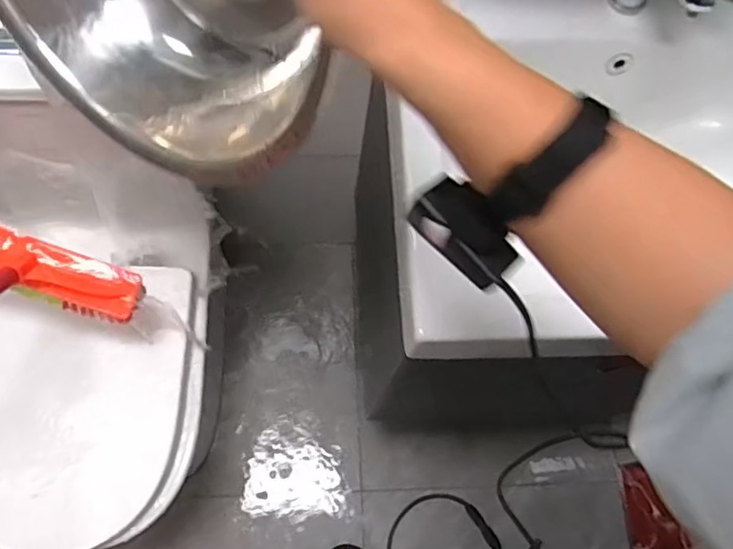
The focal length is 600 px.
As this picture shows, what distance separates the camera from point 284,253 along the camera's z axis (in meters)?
1.497

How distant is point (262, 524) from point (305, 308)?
20.70 inches

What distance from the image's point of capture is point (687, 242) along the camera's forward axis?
26.1 cm

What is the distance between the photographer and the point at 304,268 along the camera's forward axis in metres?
1.516

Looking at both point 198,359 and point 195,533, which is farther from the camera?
point 195,533

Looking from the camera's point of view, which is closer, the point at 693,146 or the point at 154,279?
the point at 693,146

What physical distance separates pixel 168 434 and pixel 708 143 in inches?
36.27

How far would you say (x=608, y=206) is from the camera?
0.279 meters

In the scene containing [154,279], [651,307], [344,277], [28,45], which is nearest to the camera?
[651,307]

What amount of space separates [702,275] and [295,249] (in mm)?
1280

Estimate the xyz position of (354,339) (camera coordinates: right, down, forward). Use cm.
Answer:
(-3.1, 16.6, 146.9)

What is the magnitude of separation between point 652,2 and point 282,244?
3.141ft

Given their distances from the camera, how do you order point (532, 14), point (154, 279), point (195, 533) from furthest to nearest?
1. point (195, 533)
2. point (154, 279)
3. point (532, 14)

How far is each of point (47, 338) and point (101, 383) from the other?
115 millimetres

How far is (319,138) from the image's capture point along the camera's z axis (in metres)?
1.439

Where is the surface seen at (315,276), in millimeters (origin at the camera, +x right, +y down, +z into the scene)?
(-130, 10, 1524)

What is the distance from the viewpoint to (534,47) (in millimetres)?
821

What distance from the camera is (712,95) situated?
87.2 cm

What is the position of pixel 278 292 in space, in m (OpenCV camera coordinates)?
(-0.221, 0.050, 1.502)

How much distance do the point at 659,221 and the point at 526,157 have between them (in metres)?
0.067

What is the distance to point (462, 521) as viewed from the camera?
126.2cm

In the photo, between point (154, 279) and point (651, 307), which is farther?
point (154, 279)

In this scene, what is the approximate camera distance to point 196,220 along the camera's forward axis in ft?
3.480
